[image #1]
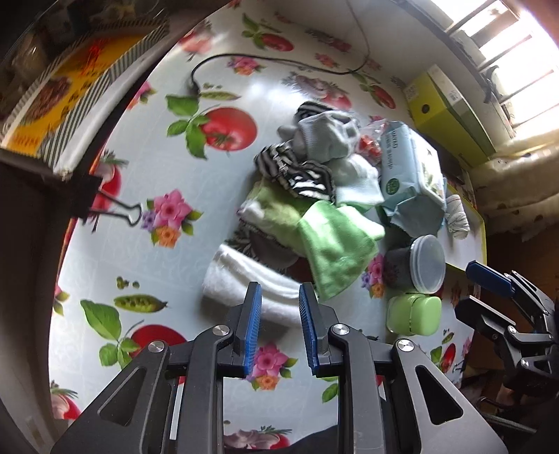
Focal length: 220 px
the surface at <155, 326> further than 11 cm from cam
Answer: yes
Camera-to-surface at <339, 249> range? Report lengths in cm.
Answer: 18.9 cm
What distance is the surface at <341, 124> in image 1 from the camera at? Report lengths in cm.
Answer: 21.0 cm
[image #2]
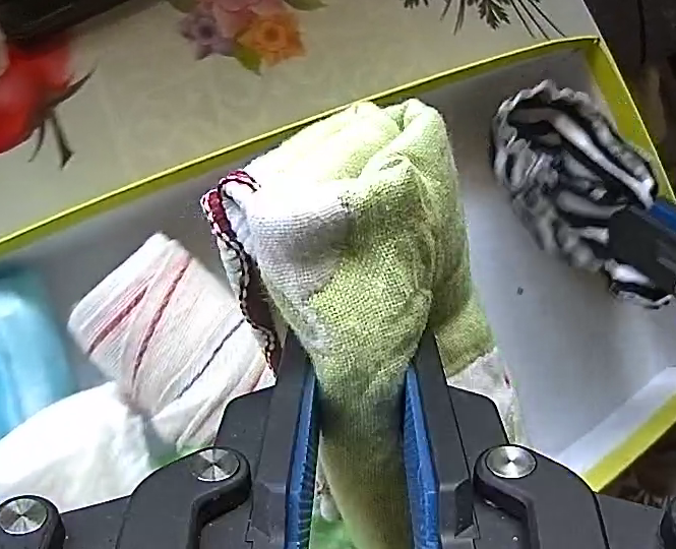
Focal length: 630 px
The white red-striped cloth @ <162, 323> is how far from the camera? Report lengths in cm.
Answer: 15.2 cm
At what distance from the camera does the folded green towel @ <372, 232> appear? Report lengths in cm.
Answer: 10.3 cm
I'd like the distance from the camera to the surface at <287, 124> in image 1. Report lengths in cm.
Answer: 24.7 cm
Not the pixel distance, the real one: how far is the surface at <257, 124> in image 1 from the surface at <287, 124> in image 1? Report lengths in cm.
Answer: 4.0 cm
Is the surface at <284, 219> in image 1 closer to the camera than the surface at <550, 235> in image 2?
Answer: yes
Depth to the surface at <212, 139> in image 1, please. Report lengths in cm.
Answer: 21.3 cm
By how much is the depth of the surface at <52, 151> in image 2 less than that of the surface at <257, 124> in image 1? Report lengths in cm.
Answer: 4.4 cm
